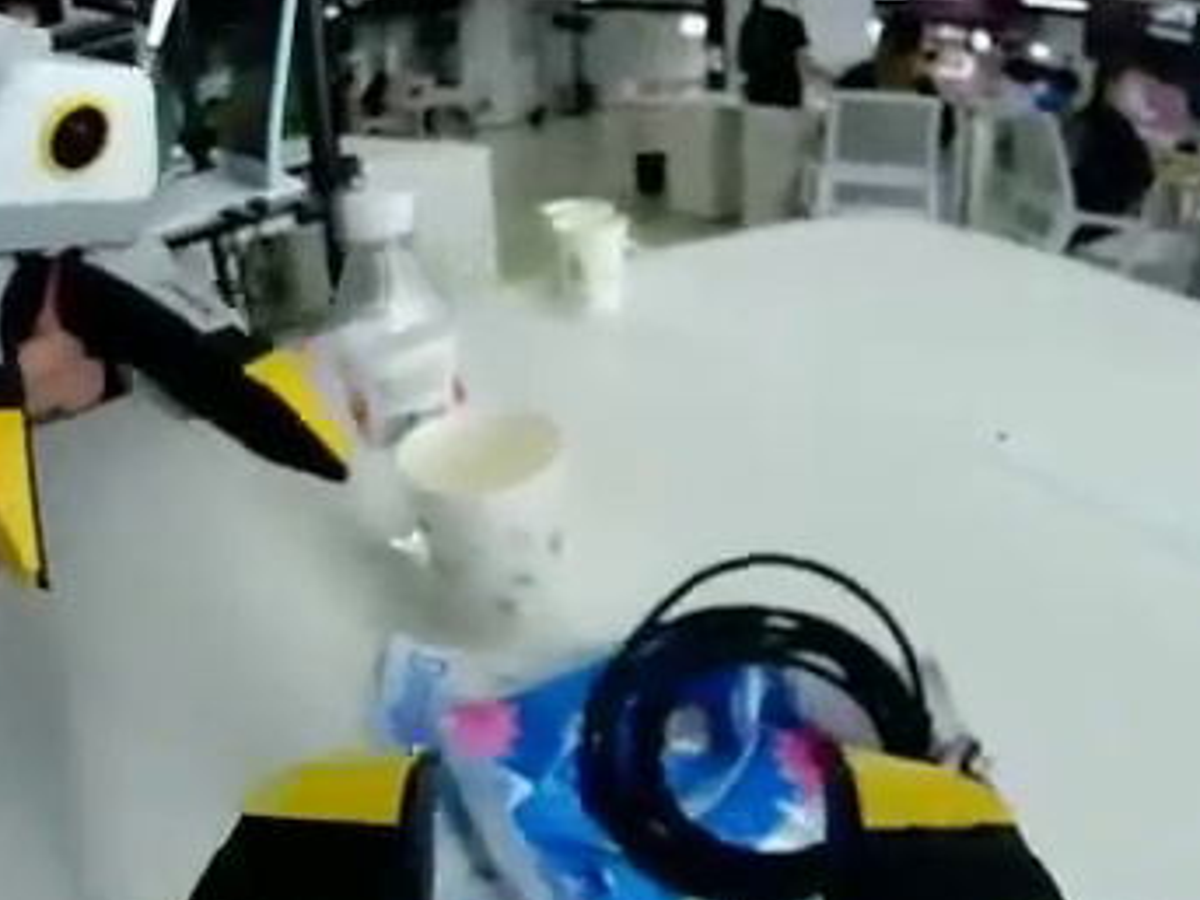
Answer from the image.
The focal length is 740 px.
the on-screen vertical direction for getting the bottle to the cup is down
For horizontal centring in the image, the bottle has to move to the right.
